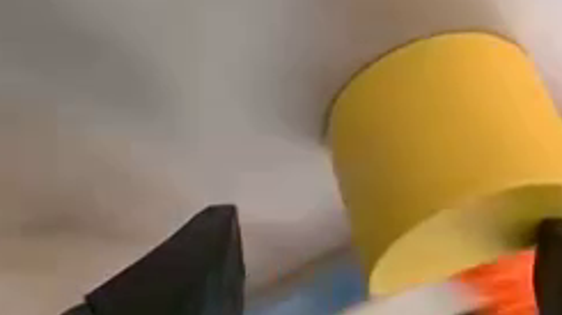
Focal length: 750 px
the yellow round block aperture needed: 33mm.
